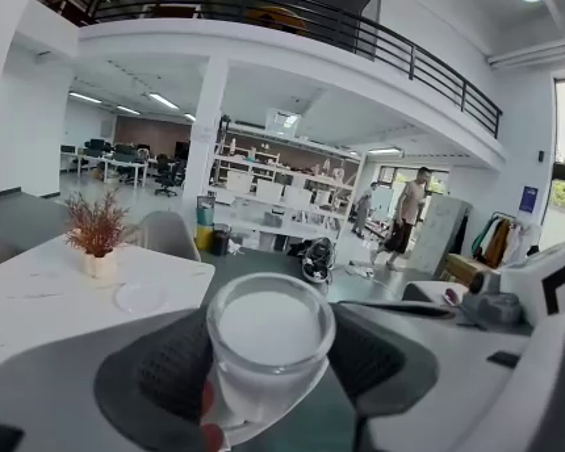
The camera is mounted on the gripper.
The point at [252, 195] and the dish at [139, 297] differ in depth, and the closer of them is the dish at [139, 297].
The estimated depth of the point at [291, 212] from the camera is 2.7 m.
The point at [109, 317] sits 0.4 m from the camera.
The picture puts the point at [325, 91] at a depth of 2.5 m.
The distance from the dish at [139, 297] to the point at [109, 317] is 0.1 m.
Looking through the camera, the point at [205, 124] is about 2.0 m away.
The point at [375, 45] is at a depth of 2.1 m.
